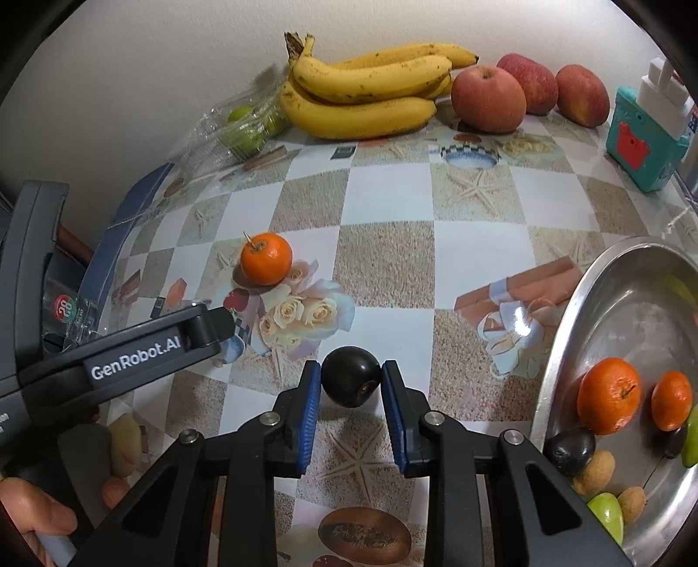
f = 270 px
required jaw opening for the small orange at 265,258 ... 0.04 meters.
